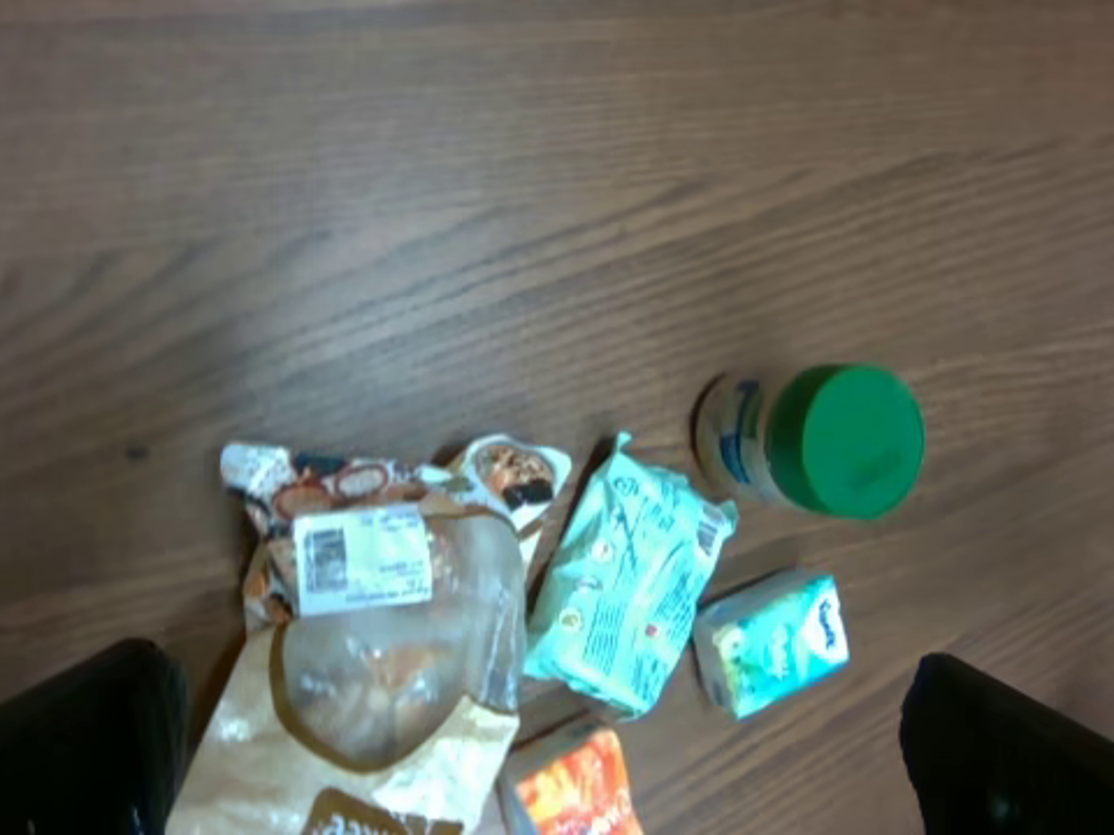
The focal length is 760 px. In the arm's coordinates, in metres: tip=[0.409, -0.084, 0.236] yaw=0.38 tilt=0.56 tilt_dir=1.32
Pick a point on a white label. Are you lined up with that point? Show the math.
White label: at (363, 555)
Where the gripper would land: (351, 502)
Offset right in the picture ≈ 0.003 m
Offset up in the picture ≈ -0.019 m
Picture right, in the arm's axes = (cos(yaw), sin(yaw)) = (cos(0.38), sin(0.38)) = (0.929, 0.371)
Picture up, in the arm's axes = (-sin(yaw), cos(yaw)) = (-0.371, 0.929)
Move = offset right × picture right + offset up × picture up = 0.003 × (0.929, 0.371) + (-0.019) × (-0.371, 0.929) = (0.010, -0.017) m
Target = tip + move = (0.409, -0.084) + (0.010, -0.017) = (0.419, -0.101) m
Distance to move = √(0.010² + (-0.017)²) = 0.01972 m
Lined up (within 0.02 m)? 0.01972 < 0.02, so yes
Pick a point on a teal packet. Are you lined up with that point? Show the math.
Teal packet: at (771, 629)
Where the gripper would land: (351, 502)
Offset right in the picture ≈ 0.205 m
Offset up in the picture ≈ -0.072 m
Picture right, in the arm's axes = (cos(yaw), sin(yaw)) = (cos(0.38), sin(0.38)) = (0.929, 0.371)
Picture up, in the arm's axes = (-sin(yaw), cos(yaw)) = (-0.371, 0.929)
Move = offset right × picture right + offset up × picture up = 0.205 × (0.929, 0.371) + (-0.072) × (-0.371, 0.929) = (0.217, 0.009) m
Target = tip + move = (0.409, -0.084) + (0.217, 0.009) = (0.626, -0.075) m
Distance to move = √(0.217² + 0.009²) = 0.217 m
Lined up (within 0.02 m)? 0.217 ≥ 0.02, so no
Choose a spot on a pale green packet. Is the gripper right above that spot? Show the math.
Pale green packet: at (646, 534)
Where the gripper would land: (351, 502)
Offset right in the picture ≈ 0.136 m
Offset up in the picture ≈ -0.022 m
Picture right, in the arm's axes = (cos(yaw), sin(yaw)) = (cos(0.38), sin(0.38)) = (0.929, 0.371)
Picture up, in the arm's axes = (-sin(yaw), cos(yaw)) = (-0.371, 0.929)
Move = offset right × picture right + offset up × picture up = 0.136 × (0.929, 0.371) + (-0.022) × (-0.371, 0.929) = (0.135, 0.030) m
Target = tip + move = (0.409, -0.084) + (0.135, 0.030) = (0.544, -0.054) m
Distance to move = √(0.135² + 0.030²) = 0.138 m
Lined up (within 0.02 m)? 0.138 ≥ 0.02, so no
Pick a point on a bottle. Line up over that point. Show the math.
Bottle: at (806, 439)
Where the gripper would land: (351, 502)
Offset right in the picture ≈ 0.175 m
Offset up in the picture ≈ 0.024 m
Picture right, in the arm's axes = (cos(yaw), sin(yaw)) = (cos(0.38), sin(0.38)) = (0.929, 0.371)
Picture up, in the arm's axes = (-sin(yaw), cos(yaw)) = (-0.371, 0.929)
Move = offset right × picture right + offset up × picture up = 0.175 × (0.929, 0.371) + 0.024 × (-0.371, 0.929) = (0.154, 0.087) m
Target = tip + move = (0.409, -0.084) + (0.154, 0.087) = (0.563, 0.003) m
Distance to move = √(0.154² + 0.087²) = 0.177 m
Lined up to begin with (within 0.02 m)? 0.177 ≥ 0.02, so no
